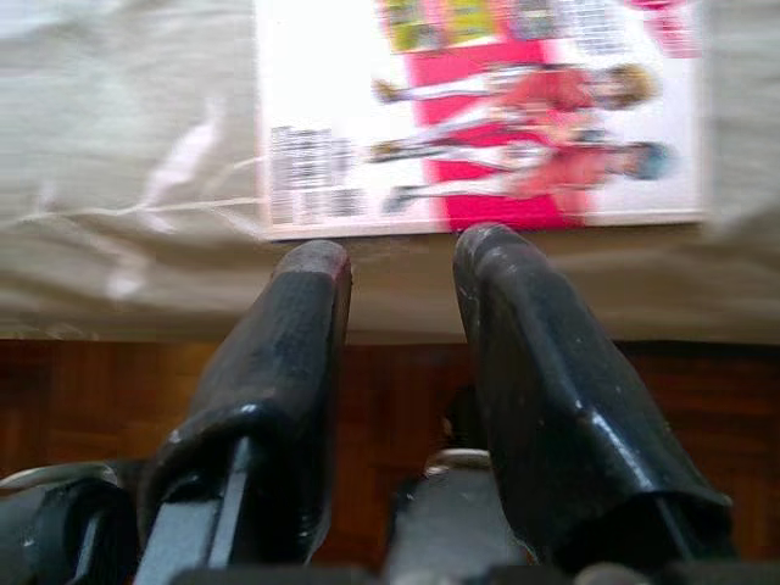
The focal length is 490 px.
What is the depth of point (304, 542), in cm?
7.1
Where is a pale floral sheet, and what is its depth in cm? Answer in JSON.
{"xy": [131, 232], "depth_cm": 27.7}
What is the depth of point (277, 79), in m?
0.255
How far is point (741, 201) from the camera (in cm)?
22.2
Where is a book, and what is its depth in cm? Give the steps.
Pixel: (416, 116)
Endpoints: (259, 119), (699, 112)
Span in the image = sqrt((699 - 259)**2 + (119 - 112)**2) = 440 px
Actual span ~ 21.5 cm
Depth = focal length * actual span / span in the image = 490 * 21.5 / 440 = 23.9 cm
